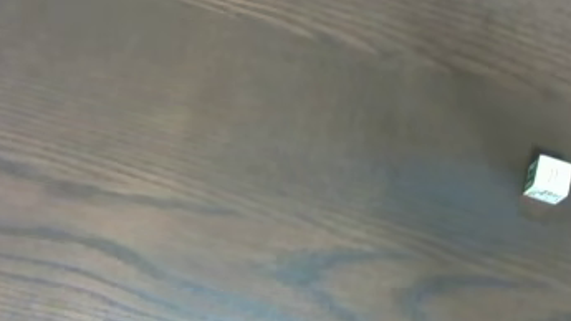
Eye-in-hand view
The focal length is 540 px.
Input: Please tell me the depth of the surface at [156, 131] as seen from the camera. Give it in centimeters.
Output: Close to 50cm.
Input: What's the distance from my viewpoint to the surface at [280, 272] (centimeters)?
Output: It's 44cm away.
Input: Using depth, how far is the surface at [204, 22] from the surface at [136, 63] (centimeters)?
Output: ~7cm
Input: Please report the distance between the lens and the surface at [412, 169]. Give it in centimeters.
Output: Roughly 46cm.
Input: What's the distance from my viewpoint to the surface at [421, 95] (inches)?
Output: About 19in from the camera.
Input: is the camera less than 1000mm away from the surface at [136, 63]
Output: yes
